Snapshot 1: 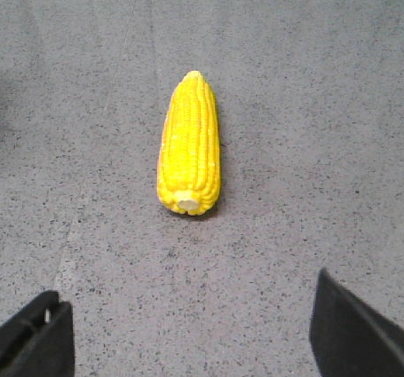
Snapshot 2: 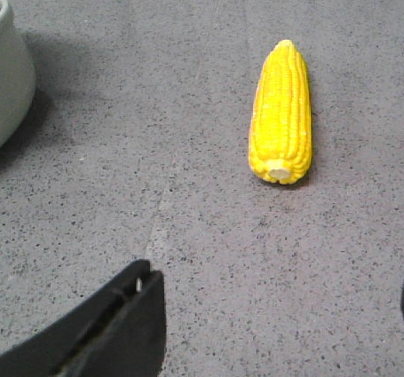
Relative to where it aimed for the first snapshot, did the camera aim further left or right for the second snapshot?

left

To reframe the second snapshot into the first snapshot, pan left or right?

right

